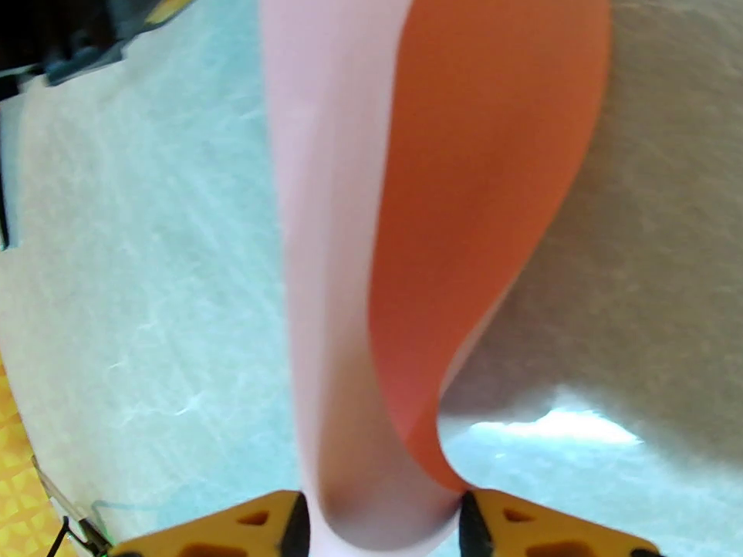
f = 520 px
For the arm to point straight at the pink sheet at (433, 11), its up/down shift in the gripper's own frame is 81 millimeters up.
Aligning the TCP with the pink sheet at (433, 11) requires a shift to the right.
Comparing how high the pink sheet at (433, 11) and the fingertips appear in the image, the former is higher.
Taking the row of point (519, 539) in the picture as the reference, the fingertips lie above it.
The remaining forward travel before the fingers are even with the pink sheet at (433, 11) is 64 millimeters.
